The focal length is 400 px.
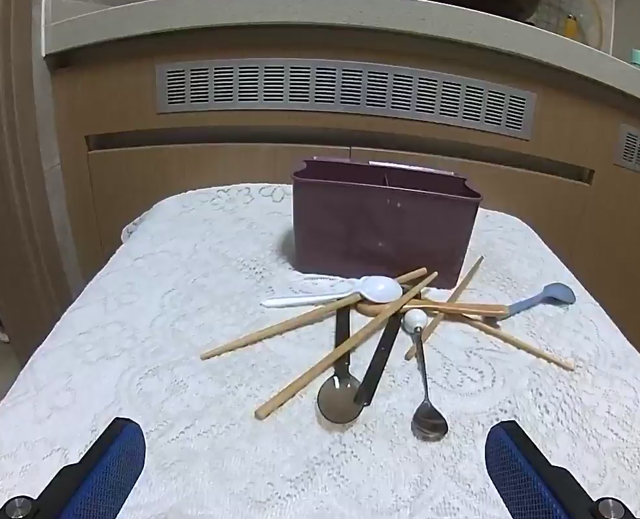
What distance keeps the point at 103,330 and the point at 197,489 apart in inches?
7.37

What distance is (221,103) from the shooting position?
564mm

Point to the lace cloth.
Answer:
[180, 448]

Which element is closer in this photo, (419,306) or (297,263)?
(419,306)

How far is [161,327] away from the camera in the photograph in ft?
1.087

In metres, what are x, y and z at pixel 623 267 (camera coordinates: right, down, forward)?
(0.637, -0.003, 0.669)

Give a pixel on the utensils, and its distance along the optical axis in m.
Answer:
(381, 359), 0.308 m

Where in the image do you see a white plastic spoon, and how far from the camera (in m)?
(377, 289), 0.368 m

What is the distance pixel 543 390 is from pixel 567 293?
0.174 metres

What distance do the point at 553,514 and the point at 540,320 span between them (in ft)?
1.174

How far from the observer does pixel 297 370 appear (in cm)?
29.4

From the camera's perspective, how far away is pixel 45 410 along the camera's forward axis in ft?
0.758

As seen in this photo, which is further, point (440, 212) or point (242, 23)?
point (242, 23)

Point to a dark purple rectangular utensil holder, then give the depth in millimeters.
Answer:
[384,226], 389 millimeters

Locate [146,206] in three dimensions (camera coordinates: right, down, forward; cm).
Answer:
(-29.5, -9.6, 64.0)

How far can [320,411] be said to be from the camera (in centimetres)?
25.5

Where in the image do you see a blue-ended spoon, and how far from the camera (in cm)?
(551, 296), 39.3 cm

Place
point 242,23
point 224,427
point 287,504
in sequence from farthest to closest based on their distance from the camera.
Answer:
1. point 242,23
2. point 224,427
3. point 287,504

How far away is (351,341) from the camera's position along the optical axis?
0.314m

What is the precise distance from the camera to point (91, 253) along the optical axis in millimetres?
680

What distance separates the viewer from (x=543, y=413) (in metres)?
0.259

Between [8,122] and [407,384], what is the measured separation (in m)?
0.627
